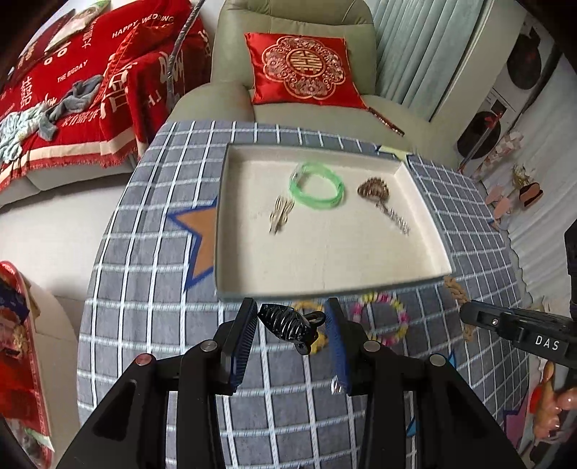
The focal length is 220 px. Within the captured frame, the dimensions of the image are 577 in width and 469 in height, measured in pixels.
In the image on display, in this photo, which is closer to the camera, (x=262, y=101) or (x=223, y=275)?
(x=223, y=275)

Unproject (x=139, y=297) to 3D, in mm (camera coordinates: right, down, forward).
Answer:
(-162, 54, 193)

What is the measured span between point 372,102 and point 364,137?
15.10 inches

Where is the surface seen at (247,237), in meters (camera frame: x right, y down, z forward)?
(-0.049, -0.010, 0.244)

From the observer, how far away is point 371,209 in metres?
0.298

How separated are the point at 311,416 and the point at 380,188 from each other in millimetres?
312

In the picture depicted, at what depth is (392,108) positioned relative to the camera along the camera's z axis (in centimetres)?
72.5

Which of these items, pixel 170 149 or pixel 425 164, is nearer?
pixel 170 149

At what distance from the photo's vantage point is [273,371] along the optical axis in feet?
0.605

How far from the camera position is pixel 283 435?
6.00 inches

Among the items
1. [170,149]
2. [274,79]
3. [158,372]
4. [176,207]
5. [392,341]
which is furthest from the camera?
[274,79]

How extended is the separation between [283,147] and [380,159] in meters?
0.162

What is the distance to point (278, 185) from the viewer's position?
28.9 cm

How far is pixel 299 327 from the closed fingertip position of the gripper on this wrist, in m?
0.022

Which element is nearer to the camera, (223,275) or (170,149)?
(223,275)

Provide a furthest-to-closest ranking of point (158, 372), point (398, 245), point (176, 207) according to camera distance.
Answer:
point (398, 245) → point (176, 207) → point (158, 372)

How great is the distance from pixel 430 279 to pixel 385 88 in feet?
3.776

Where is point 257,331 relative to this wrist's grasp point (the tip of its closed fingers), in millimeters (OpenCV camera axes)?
(-32, 46, 70)

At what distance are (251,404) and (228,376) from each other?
14.2cm

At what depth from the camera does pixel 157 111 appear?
536 millimetres

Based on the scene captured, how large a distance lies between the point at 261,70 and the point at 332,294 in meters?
0.772

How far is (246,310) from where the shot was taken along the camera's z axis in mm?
102

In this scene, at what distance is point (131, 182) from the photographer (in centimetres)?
25.4

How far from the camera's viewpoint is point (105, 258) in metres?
0.199

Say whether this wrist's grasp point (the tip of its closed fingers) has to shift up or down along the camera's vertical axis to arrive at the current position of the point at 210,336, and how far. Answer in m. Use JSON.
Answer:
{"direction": "down", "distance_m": 0.051}

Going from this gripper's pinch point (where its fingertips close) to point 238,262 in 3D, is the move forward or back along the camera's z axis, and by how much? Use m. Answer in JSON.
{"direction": "forward", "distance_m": 0.097}

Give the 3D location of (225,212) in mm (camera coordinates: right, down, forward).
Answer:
(-77, -40, 251)
